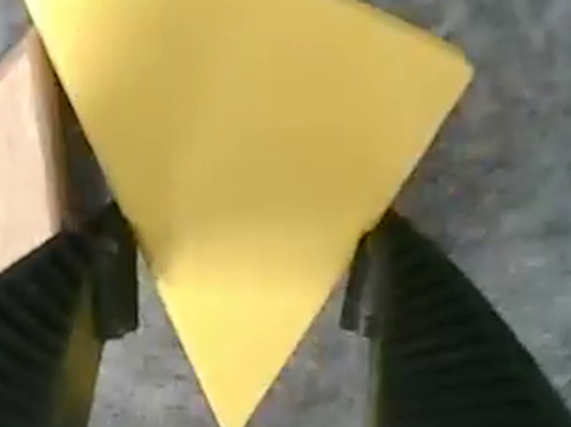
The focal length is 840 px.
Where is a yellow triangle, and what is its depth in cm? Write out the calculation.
Position in the image: (259, 111)
Opposite edges: (86, 133), (363, 5)
Size in pixels = √((363 - 86)² + (133 - 5)²) = 305 px
True size ≈ 3.9 cm
Distance = focal length × true size / size in pixels = 840 × 3.9 / 305 = 10.7 cm
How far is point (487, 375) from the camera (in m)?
0.092
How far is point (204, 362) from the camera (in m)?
0.121
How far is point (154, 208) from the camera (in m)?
0.113
